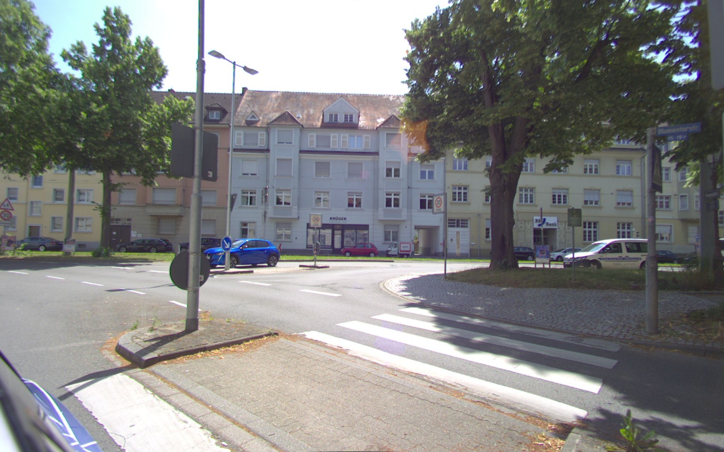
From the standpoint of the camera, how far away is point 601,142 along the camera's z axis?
18.3 meters

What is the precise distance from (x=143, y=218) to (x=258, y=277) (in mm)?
32444

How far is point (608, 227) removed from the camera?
135 feet

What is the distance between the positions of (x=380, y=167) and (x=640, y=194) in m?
28.9

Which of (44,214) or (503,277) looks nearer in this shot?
(503,277)

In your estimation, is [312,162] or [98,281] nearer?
[98,281]

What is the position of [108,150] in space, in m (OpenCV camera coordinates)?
(-13.86, -4.06, 21.06)

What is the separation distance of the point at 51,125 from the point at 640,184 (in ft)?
171

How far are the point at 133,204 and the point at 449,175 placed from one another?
33.9 m

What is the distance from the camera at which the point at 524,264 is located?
48.1 feet

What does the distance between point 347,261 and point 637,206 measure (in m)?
35.9

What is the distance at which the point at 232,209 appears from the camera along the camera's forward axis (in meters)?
40.2

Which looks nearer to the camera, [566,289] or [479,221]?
[566,289]

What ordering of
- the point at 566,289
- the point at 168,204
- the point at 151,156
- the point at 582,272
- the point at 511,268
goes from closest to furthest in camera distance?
the point at 566,289, the point at 582,272, the point at 511,268, the point at 151,156, the point at 168,204

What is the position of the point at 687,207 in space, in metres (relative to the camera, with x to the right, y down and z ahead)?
(36.09, -1.83, 41.04)

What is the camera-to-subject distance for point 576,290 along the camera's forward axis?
9.74m

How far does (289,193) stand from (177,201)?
1160 centimetres

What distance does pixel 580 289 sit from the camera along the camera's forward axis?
9.85m

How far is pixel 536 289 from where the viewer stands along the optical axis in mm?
9903

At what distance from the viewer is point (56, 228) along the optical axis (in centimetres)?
4006

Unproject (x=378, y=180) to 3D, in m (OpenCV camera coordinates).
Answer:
(2.34, -4.59, 39.99)

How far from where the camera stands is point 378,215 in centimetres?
3974

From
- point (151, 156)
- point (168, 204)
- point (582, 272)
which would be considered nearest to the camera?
point (582, 272)
